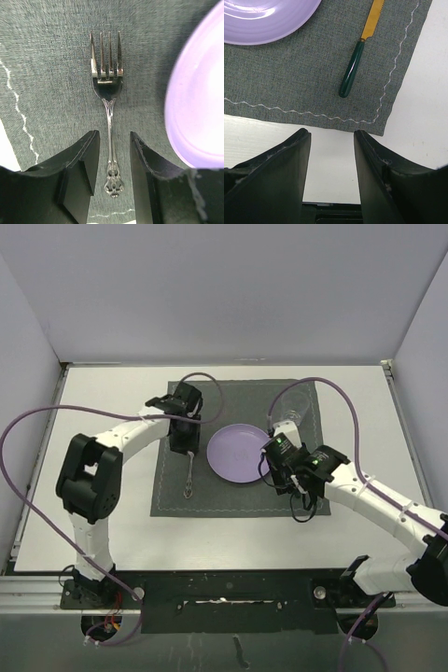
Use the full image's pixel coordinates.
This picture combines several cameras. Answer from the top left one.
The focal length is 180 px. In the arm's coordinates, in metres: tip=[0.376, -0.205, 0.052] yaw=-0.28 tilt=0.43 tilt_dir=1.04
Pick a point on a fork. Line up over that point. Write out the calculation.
Fork: pixel (107, 112)
Going straight down, the gripper lands at: (111, 115)
Gap right in the picture ≈ -0.004 m
Gap up in the picture ≈ 0.004 m
Picture right, in the arm's axes = (cos(yaw), sin(yaw)) = (cos(-0.28), sin(-0.28)) = (0.961, -0.276)
Picture up, in the arm's axes = (-sin(yaw), cos(yaw)) = (0.276, 0.961)
Move = gap right · picture right + gap up · picture up = -0.004 · (0.961, -0.276) + 0.004 · (0.276, 0.961) = (-0.003, 0.005) m
New position = tip + move = (0.376, -0.205) + (-0.003, 0.005) = (0.373, -0.200) m
Length of the move = √((-0.003)² + 0.005²) = 0.006 m
Lined up before the move (within 0.02 m)? 0.006 < 0.02, so yes
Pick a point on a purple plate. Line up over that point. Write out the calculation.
Purple plate: pixel (220, 93)
Going straight down, the gripper lands at: (111, 115)
Gap right in the picture ≈ 0.104 m
Gap up in the picture ≈ 0.021 m
Picture right, in the arm's axes = (cos(yaw), sin(yaw)) = (cos(-0.28), sin(-0.28)) = (0.961, -0.276)
Picture up, in the arm's axes = (-sin(yaw), cos(yaw)) = (0.276, 0.961)
Move = gap right · picture right + gap up · picture up = 0.104 · (0.961, -0.276) + 0.021 · (0.276, 0.961) = (0.106, -0.009) m
New position = tip + move = (0.376, -0.205) + (0.106, -0.009) = (0.482, -0.214) m
Length of the move = √(0.106² + (-0.009)²) = 0.106 m
Lined up before the move (within 0.02 m)? 0.106 ≥ 0.02, so no
